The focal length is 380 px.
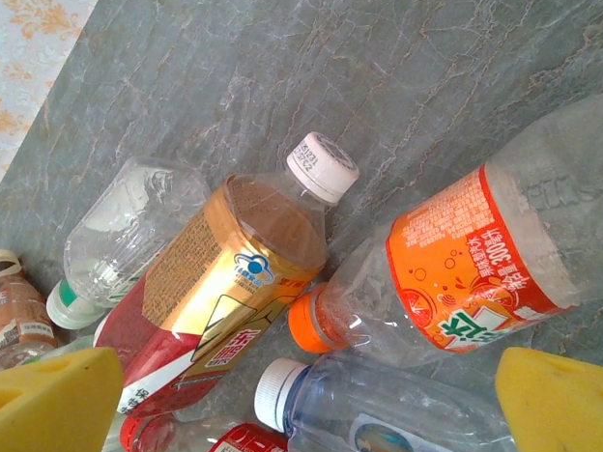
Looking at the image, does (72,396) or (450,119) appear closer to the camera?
(72,396)

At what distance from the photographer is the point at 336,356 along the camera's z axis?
174 millimetres

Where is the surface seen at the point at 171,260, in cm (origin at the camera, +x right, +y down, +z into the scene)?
(-6.3, 1.7, 18.3)

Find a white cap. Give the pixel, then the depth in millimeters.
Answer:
[323, 169], 157 millimeters

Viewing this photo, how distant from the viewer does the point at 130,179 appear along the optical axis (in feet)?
0.71

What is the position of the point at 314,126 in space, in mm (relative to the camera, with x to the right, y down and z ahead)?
(7, -57, 217)

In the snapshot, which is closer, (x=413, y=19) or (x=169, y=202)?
(x=413, y=19)

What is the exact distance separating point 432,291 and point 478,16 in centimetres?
13.1

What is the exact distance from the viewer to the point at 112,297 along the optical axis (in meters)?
0.25

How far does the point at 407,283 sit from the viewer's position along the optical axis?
0.13 metres

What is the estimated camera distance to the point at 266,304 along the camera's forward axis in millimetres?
176

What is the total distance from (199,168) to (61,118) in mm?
232

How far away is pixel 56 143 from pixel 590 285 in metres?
0.46

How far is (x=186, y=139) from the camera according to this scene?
0.28 m

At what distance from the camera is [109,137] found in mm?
340

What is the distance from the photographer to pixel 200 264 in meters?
0.17

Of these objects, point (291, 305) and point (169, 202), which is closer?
point (291, 305)

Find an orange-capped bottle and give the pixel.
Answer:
(458,274)

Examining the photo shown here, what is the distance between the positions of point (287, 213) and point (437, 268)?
0.07m

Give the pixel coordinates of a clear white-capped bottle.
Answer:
(381,409)
